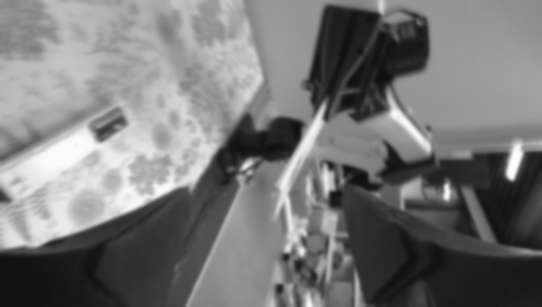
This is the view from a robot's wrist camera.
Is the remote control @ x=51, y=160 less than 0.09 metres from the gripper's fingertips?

no

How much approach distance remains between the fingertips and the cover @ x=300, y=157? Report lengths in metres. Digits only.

0.050

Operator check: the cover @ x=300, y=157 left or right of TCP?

right

